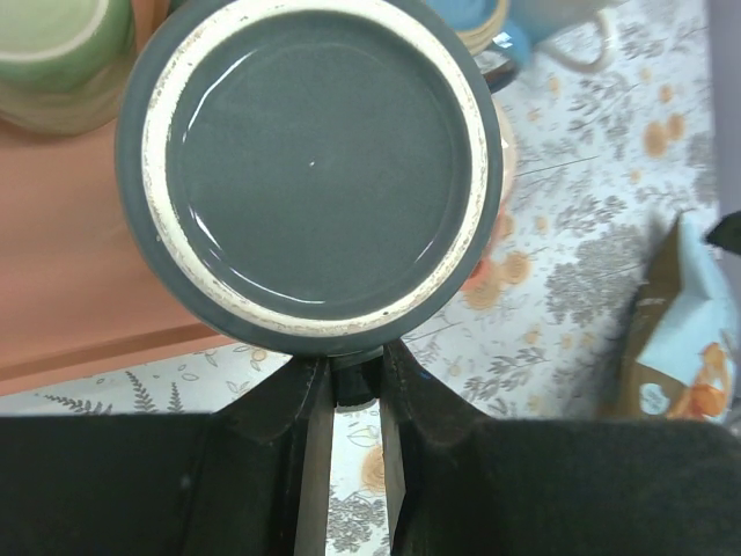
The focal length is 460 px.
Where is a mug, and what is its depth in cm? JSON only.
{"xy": [313, 174], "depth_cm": 9.3}
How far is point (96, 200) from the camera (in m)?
0.254
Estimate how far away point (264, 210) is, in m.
0.093
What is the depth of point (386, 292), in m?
0.099
